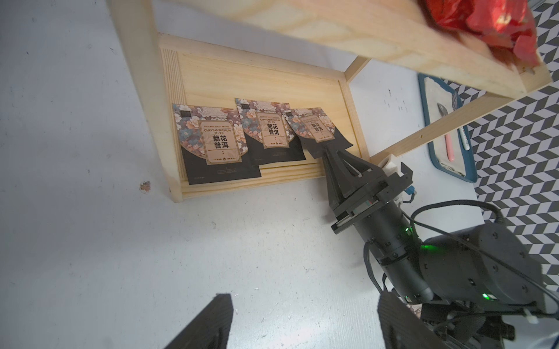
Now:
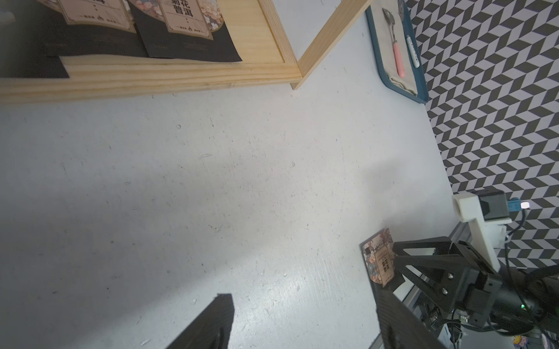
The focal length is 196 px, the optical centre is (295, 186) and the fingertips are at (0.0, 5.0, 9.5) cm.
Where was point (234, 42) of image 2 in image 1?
[343, 135]
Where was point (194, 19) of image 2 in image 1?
[324, 131]
